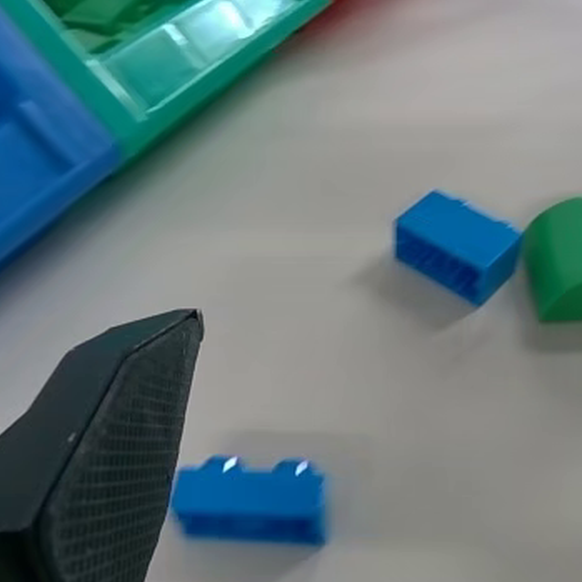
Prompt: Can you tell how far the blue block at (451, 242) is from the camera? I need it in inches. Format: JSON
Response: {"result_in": 7.2}

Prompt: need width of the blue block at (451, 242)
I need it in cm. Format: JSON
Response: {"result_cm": 2.4}

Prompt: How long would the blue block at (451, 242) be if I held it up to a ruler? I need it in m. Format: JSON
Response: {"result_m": 0.035}

